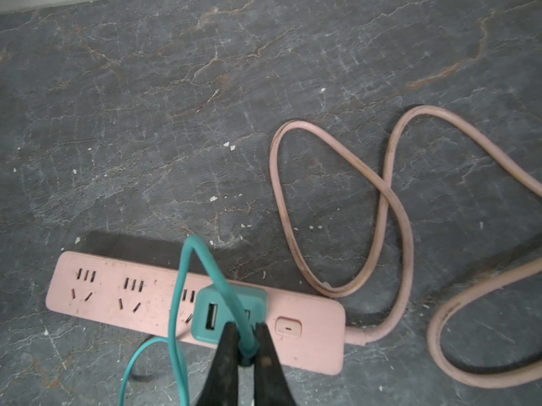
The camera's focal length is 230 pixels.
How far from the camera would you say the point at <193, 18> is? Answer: Around 266 millimeters.
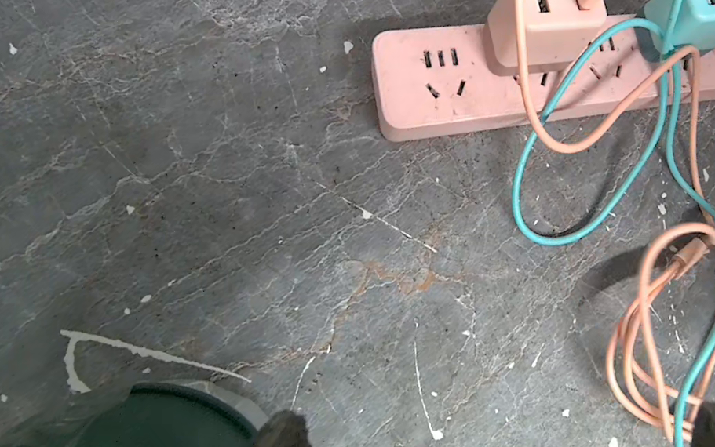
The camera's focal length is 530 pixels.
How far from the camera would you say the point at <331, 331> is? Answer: Around 245 millimeters.
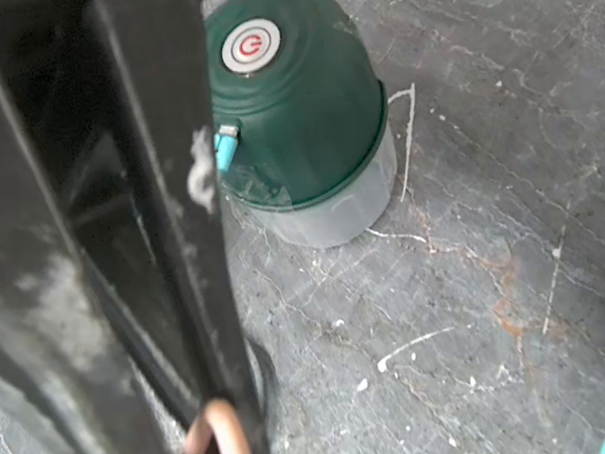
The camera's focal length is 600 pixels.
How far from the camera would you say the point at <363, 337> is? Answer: Around 300 millimeters.
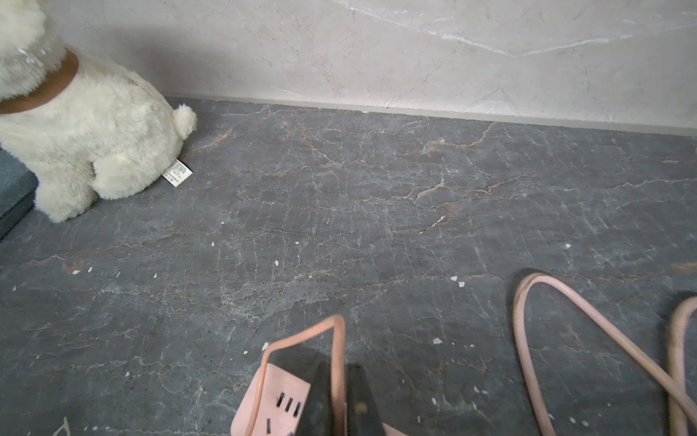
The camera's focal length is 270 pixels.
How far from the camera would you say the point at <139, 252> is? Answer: Around 264 millimeters.
